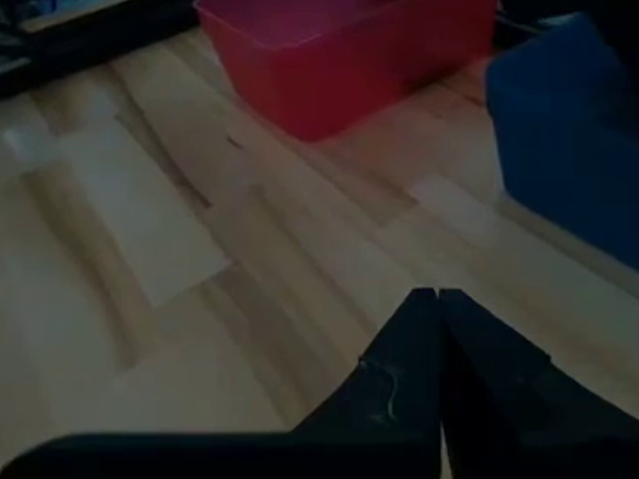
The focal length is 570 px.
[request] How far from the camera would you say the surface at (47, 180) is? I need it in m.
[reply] around 0.378 m
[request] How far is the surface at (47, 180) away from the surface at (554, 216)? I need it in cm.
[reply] around 30.9 cm
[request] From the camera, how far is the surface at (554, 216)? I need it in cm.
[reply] around 25.8 cm
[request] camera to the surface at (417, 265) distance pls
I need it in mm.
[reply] around 261 mm
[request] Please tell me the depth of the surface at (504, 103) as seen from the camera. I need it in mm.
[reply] around 242 mm
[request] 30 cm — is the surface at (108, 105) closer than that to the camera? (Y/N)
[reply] N
